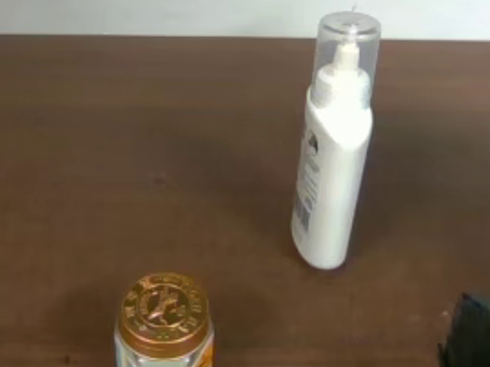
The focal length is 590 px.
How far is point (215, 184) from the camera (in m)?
0.415
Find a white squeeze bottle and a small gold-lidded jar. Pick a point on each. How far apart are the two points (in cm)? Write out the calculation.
White squeeze bottle: pixel (336, 135), depth ≈ 29.6 cm
Small gold-lidded jar: pixel (162, 335), depth ≈ 24.9 cm
Gap in the image plane ≈ 12.0 cm
Depth gap = 29.6 - 24.9 = 4.7 cm
Distance = sqrt(gap in the image plane^2 + depth gap^2) = sqrt(12.0^2 + 4.7^2) = 12.9 cm
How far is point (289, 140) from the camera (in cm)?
46.3
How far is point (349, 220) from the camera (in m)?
0.329
